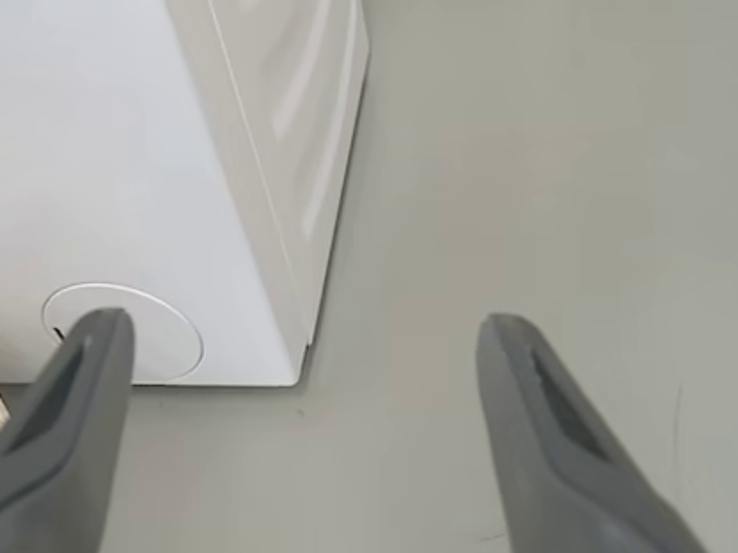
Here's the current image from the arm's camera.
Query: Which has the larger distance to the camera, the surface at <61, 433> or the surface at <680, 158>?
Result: the surface at <680, 158>
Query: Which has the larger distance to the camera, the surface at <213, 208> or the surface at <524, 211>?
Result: the surface at <524, 211>
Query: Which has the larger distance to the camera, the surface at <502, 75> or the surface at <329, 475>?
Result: the surface at <502, 75>
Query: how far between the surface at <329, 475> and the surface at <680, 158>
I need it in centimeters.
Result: about 36.7 centimetres
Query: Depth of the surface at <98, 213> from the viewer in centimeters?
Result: about 47.3 centimetres
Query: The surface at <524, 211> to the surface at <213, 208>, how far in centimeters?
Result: about 30.3 centimetres
